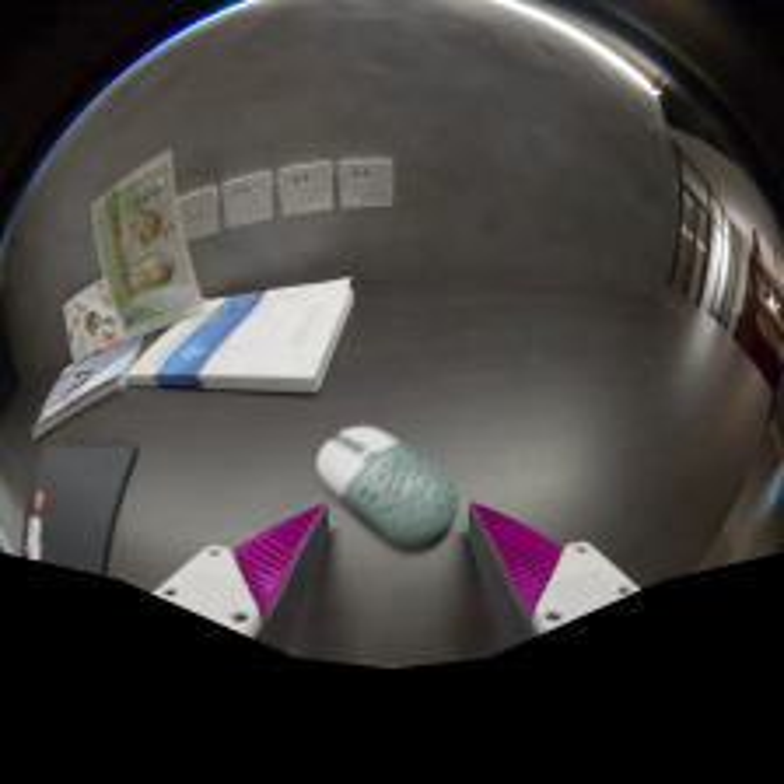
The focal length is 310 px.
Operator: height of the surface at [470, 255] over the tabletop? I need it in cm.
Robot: 5.4 centimetres.
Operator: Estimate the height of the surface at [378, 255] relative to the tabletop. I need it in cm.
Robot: 5.6 centimetres.
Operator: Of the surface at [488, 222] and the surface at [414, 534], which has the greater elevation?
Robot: The surface at [488, 222].
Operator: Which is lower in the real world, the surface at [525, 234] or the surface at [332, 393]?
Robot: The surface at [332, 393].
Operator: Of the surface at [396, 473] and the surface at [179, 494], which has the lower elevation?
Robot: The surface at [179, 494].
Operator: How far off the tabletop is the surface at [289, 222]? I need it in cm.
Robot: 13.5 centimetres.
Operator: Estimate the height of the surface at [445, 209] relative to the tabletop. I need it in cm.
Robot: 14.4 centimetres.
